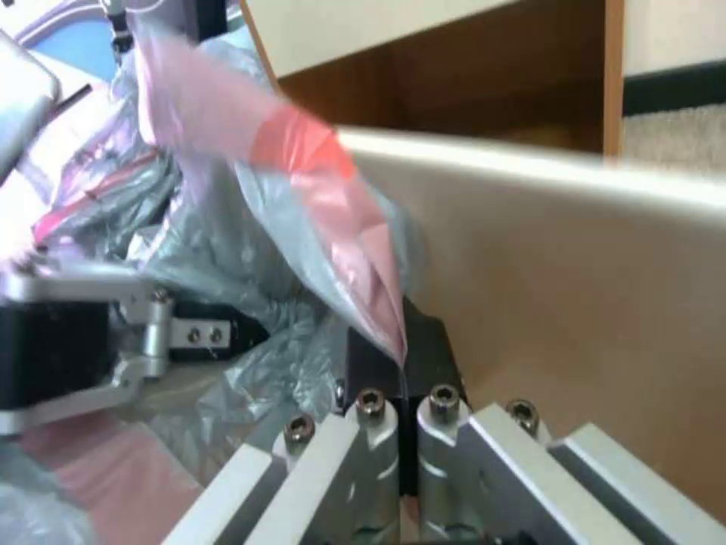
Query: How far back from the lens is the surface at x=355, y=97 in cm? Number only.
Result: 64.0
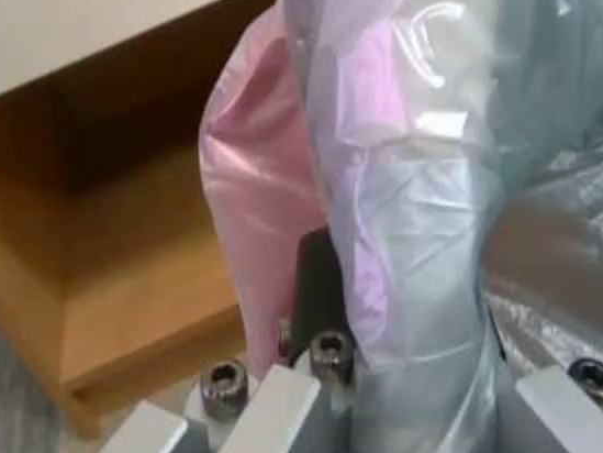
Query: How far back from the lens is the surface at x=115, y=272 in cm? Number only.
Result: 54.0
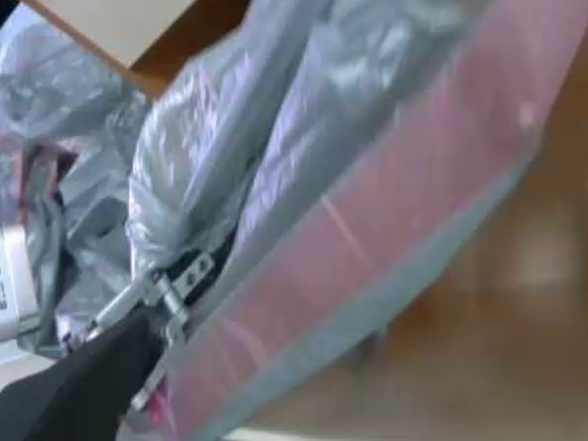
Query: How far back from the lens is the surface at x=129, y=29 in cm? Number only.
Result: 54.0
